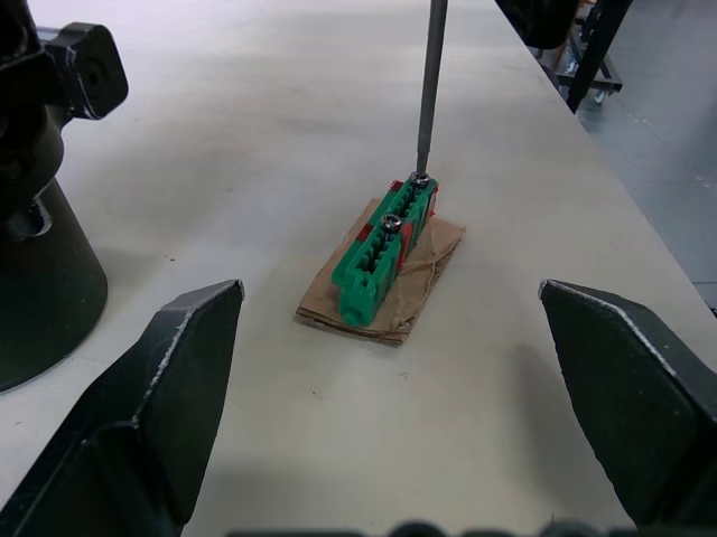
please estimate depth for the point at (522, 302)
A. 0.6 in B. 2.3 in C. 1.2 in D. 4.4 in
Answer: D. 4.4 in
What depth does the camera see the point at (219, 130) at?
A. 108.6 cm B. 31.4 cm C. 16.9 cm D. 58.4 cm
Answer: C. 16.9 cm
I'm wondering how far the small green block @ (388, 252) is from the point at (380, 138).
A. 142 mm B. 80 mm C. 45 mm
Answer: B. 80 mm
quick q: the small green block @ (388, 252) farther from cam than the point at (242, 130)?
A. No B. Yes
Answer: A. No
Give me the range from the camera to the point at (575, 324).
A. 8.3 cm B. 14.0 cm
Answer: A. 8.3 cm
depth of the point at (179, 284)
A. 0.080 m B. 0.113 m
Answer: B. 0.113 m
